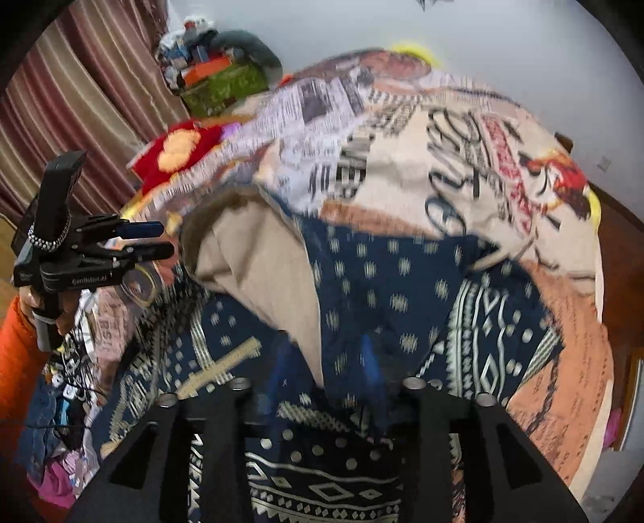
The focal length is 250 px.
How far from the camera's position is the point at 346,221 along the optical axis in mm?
298

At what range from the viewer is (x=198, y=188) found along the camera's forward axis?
0.416m

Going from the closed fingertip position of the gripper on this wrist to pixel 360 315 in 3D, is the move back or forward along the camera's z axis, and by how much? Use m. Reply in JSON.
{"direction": "forward", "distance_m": 0.039}

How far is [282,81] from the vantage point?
58.5 cm

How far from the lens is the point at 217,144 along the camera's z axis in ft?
1.928

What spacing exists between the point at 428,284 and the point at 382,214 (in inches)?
5.70

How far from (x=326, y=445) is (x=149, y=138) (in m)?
2.013

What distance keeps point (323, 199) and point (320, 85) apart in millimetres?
411

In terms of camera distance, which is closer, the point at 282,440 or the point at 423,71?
the point at 282,440

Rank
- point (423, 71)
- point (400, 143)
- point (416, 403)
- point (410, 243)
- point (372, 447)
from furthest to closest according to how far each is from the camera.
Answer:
1. point (423, 71)
2. point (400, 143)
3. point (410, 243)
4. point (372, 447)
5. point (416, 403)

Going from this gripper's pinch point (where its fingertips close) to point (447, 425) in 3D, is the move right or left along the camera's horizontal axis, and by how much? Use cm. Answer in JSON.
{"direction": "right", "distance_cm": 3.3}

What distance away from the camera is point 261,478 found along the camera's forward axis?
0.122 meters

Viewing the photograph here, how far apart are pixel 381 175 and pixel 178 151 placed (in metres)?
0.562

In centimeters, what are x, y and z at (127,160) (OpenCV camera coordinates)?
(-133.9, -75.0, 114.1)

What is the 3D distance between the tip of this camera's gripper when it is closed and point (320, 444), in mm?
91

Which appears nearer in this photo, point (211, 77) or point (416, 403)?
point (416, 403)

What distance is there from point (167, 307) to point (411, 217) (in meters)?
0.361

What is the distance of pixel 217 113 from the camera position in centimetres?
127.3

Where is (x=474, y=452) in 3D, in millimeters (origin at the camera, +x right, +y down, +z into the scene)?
(45, 55, 49)

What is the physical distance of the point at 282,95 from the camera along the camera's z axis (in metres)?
0.528

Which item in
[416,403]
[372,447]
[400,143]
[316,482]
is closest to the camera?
[416,403]

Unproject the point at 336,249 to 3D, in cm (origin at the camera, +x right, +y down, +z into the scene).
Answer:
(1.0, -2.0, 22.4)

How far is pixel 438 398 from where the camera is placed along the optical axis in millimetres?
67

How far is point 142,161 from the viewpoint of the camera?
530 mm

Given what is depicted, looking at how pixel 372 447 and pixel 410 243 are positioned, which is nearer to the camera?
pixel 372 447

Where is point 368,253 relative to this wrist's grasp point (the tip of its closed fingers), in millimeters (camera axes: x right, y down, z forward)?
(35, -51, 76)

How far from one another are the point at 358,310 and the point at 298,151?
0.301 metres
